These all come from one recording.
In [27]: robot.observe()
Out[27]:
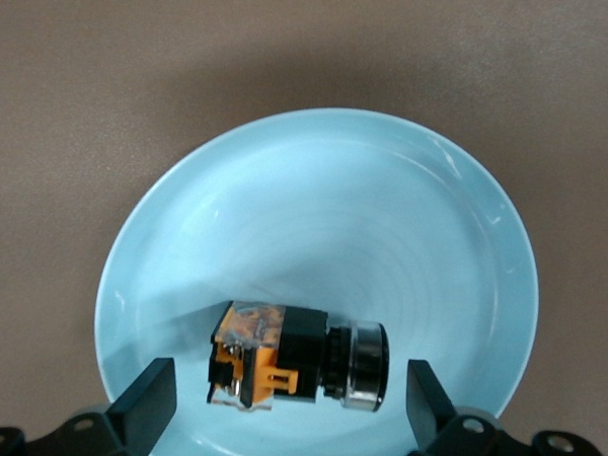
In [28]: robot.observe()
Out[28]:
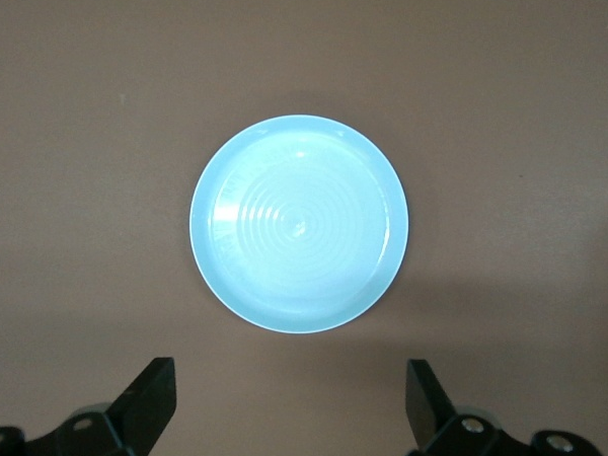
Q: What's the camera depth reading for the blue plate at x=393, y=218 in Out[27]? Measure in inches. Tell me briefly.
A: Maybe 6.6 in.
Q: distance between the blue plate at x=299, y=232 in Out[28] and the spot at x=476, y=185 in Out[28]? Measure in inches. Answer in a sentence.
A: I get 6.5 in.
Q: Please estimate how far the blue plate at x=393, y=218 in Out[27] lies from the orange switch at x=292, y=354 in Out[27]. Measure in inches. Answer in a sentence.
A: They're about 2.8 in apart.
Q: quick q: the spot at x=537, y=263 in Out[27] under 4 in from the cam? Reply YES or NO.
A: NO
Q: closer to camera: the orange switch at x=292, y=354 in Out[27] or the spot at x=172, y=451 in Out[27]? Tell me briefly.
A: The orange switch at x=292, y=354 in Out[27], I think.
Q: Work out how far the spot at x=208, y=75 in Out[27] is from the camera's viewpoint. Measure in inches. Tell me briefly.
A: 6.0 in.
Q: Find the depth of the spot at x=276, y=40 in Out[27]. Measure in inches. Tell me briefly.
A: Roughly 6.0 in.
